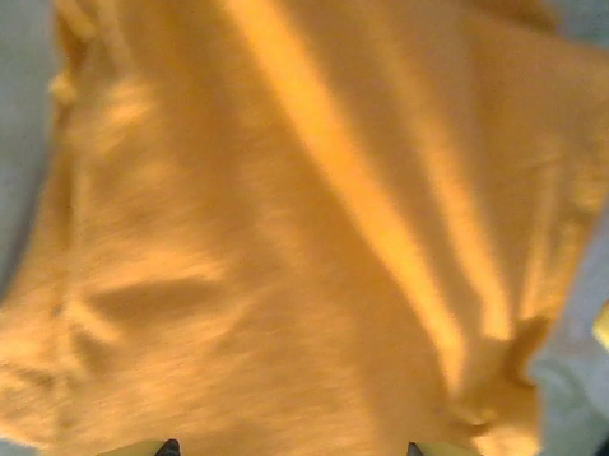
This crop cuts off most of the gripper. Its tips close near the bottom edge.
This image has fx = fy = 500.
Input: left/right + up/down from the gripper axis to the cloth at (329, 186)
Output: 0.011 m right, 0.022 m up
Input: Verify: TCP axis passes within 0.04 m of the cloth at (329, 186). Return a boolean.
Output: True
